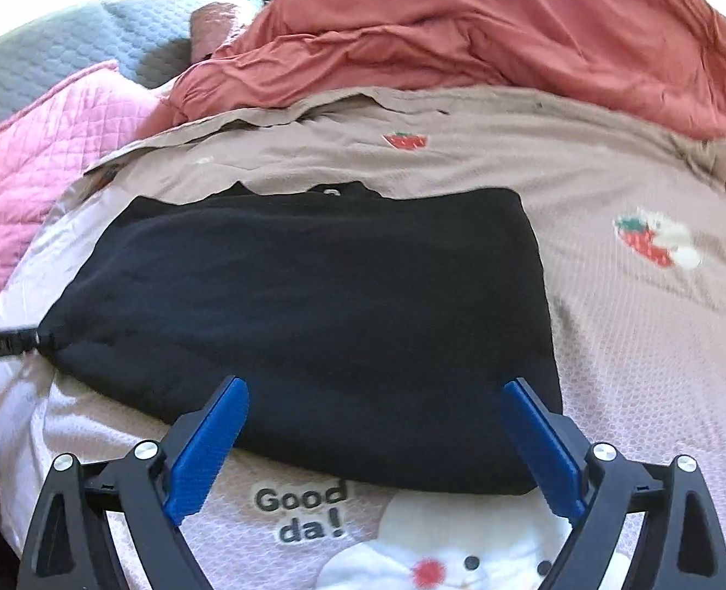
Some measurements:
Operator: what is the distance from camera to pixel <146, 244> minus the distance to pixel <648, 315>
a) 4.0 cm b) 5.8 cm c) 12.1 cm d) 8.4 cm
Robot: d) 8.4 cm
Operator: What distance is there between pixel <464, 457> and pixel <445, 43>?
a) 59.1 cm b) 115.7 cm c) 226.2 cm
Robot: a) 59.1 cm
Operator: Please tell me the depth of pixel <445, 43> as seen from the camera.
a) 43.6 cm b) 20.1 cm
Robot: a) 43.6 cm
